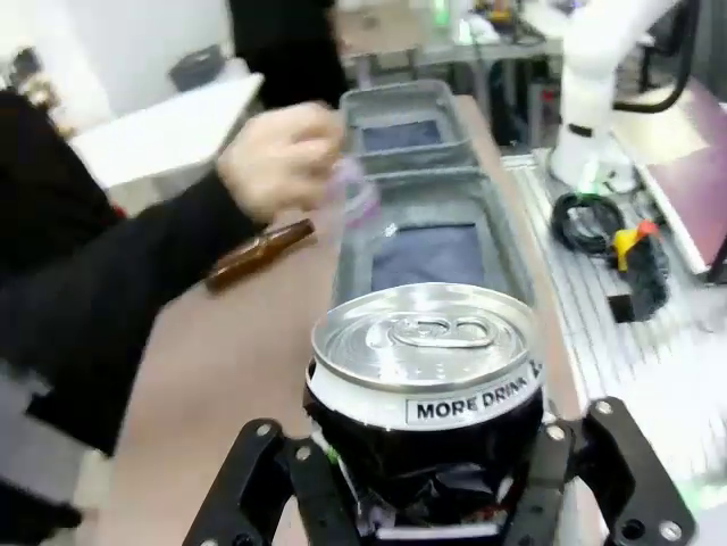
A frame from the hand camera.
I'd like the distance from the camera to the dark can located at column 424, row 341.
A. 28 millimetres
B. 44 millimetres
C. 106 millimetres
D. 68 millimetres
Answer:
C.
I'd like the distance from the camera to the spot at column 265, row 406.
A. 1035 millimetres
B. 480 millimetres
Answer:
B.
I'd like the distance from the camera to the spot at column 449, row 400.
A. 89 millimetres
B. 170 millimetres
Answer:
A.
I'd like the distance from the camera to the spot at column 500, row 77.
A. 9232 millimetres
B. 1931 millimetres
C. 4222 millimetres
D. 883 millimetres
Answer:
B.
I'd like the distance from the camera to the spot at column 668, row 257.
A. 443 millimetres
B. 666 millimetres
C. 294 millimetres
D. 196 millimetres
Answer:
B.
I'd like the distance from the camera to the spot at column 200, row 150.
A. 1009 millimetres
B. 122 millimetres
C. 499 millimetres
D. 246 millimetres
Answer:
A.
